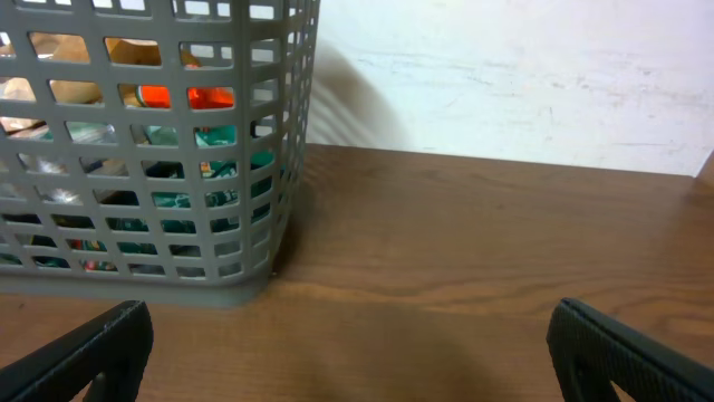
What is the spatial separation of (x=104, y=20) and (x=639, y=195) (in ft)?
2.165

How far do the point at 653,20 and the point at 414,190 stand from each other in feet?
1.328

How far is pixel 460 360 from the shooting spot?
0.282 m

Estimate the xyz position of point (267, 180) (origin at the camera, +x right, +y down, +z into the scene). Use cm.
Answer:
(-6.4, -1.4, 26.8)

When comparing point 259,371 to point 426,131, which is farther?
point 426,131

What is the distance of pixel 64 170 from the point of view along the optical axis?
0.224m

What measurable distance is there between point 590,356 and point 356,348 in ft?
0.758

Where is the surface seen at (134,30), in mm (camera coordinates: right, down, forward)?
(-103, -79, 169)

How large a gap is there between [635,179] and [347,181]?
1.545ft

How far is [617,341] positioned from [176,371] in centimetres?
9.3

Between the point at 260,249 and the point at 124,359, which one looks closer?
the point at 124,359

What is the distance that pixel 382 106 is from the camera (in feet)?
1.939

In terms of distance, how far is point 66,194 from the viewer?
23.2cm

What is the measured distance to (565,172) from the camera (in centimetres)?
58.8

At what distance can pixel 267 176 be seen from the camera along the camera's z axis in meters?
0.253

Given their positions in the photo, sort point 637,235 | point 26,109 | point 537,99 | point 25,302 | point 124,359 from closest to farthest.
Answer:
point 124,359 → point 26,109 → point 25,302 → point 637,235 → point 537,99

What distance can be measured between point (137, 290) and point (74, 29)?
0.204 m

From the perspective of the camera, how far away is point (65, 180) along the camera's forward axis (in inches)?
8.75

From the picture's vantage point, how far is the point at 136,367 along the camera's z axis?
6.4 centimetres

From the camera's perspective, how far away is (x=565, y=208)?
0.493m

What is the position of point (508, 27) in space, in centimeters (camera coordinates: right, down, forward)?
(22.2, -24.7, 51.6)

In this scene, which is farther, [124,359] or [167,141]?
[167,141]

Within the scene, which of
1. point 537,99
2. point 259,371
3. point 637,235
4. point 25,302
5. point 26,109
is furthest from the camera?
point 537,99
